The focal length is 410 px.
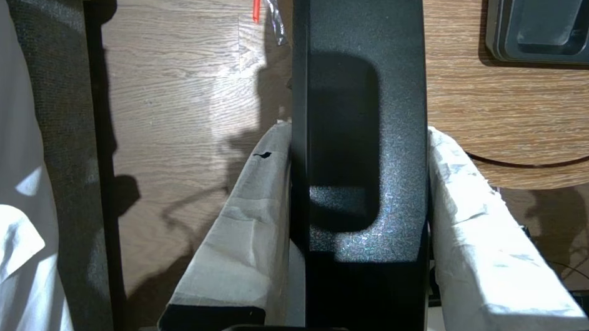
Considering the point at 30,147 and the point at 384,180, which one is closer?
the point at 384,180

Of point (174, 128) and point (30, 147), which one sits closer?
point (30, 147)

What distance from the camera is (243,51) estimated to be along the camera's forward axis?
856 millimetres

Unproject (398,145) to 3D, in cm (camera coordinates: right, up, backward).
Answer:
(3.1, 0.6, -11.8)

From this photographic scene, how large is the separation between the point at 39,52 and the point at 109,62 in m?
0.297

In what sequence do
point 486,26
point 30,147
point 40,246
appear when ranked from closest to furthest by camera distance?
point 486,26, point 40,246, point 30,147

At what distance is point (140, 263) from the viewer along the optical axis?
880mm

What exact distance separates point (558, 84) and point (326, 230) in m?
0.280

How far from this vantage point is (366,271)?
0.116m

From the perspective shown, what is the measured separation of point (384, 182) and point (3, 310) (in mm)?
487

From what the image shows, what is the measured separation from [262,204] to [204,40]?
81.0 centimetres

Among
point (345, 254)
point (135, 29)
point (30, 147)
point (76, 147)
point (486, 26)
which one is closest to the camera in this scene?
point (345, 254)

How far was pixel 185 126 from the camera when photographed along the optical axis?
0.858 meters

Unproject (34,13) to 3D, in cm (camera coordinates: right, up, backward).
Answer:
(-33.7, 19.8, -53.2)

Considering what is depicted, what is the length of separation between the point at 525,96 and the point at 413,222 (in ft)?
0.795

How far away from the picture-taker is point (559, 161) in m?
0.309

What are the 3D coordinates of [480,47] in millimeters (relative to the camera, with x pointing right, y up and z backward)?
(139, 88, -289)

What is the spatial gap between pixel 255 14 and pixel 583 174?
710 millimetres

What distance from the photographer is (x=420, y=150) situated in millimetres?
118

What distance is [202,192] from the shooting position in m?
0.880

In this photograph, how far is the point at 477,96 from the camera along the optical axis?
294 mm

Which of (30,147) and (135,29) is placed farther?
(135,29)

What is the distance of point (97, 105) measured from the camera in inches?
32.68
